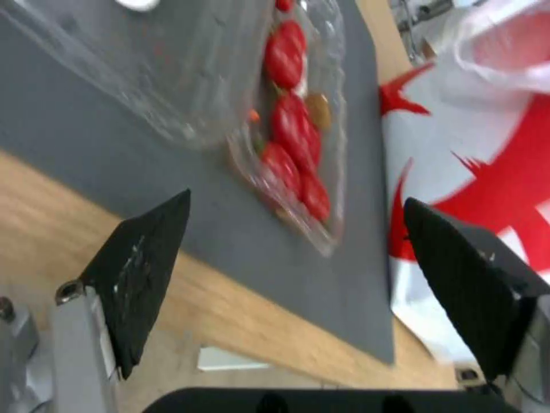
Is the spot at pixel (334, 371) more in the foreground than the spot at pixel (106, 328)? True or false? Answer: false
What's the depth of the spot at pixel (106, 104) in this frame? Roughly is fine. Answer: Maybe 0.11 m.
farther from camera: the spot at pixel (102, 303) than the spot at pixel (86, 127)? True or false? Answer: false
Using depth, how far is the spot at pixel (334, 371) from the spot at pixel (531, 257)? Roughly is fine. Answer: It's about 0.19 m.
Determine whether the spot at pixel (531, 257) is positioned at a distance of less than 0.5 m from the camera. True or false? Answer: true
